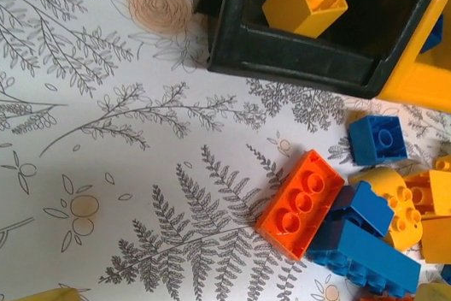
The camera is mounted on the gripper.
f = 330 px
<question>Would a 21 mm slot accommodate the red-orange brick widthwise? Return JSON.</question>
<answer>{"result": false}</answer>
